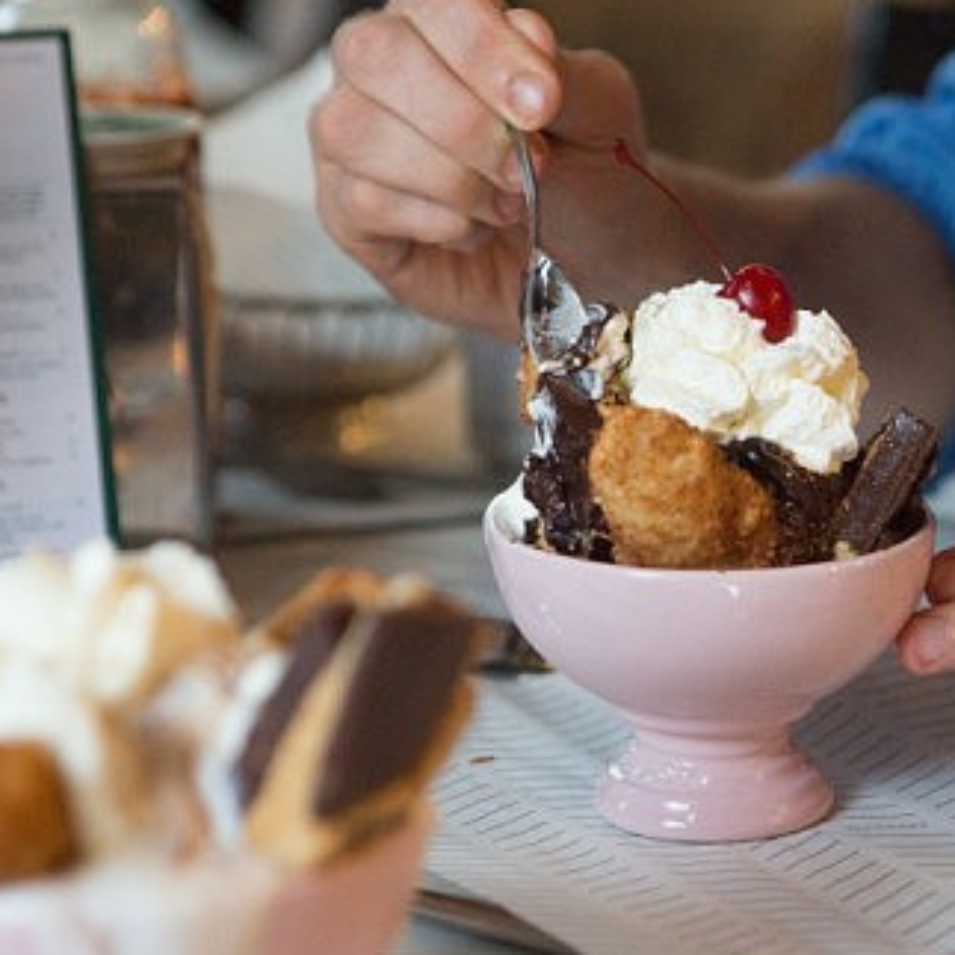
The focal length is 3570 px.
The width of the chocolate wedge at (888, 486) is 2.0 cm.
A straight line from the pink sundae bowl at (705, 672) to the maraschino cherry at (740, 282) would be 10.9 cm long.
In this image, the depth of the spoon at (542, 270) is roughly 104.5 cm.
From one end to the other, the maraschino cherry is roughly 6.9 cm.
